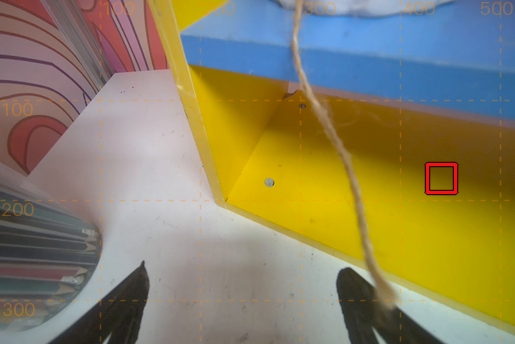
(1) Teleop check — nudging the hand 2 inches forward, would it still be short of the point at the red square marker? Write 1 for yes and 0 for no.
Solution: 1
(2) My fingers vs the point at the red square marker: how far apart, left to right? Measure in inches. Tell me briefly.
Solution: Maybe 7.2 inches to the right.
